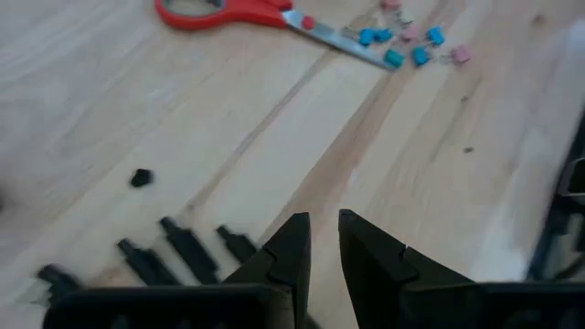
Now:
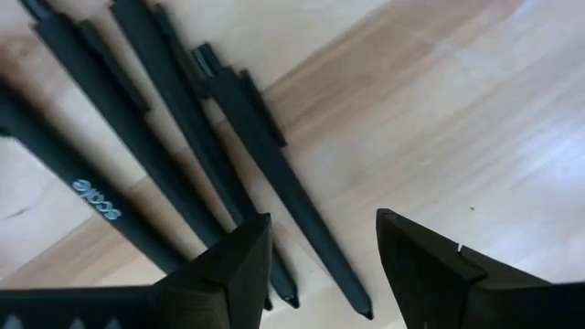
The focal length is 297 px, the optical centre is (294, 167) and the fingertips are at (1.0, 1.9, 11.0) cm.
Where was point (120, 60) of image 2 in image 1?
[165, 266]
